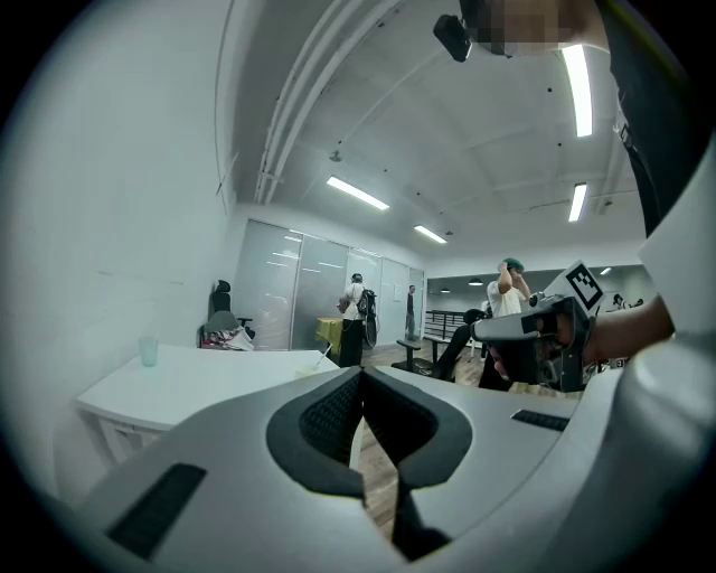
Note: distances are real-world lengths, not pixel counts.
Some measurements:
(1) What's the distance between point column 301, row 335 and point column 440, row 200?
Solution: Straight line: 13.7 feet.
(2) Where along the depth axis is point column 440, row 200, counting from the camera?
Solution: About 11.4 feet from the camera.
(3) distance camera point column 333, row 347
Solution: Point column 333, row 347 sits about 7.9 feet away.
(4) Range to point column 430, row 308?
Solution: Around 19.2 feet.
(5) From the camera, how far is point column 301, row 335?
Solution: Point column 301, row 335 sits about 9.7 feet away.
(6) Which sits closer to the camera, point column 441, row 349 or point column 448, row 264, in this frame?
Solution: Closer: point column 441, row 349
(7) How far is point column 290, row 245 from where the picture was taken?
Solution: Somewhere near 9.5 feet.
